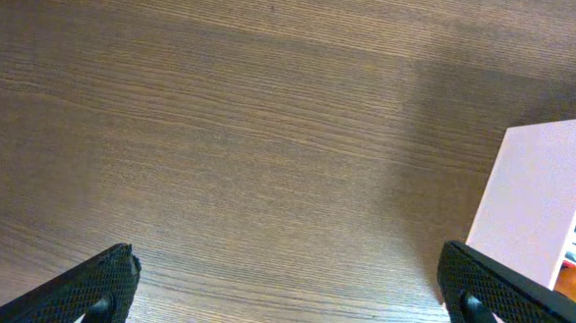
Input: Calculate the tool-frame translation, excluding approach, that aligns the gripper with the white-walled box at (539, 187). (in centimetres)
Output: 18.7 centimetres right, 5.9 centimetres down
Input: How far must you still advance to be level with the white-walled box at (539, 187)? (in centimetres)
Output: About 12.9 centimetres
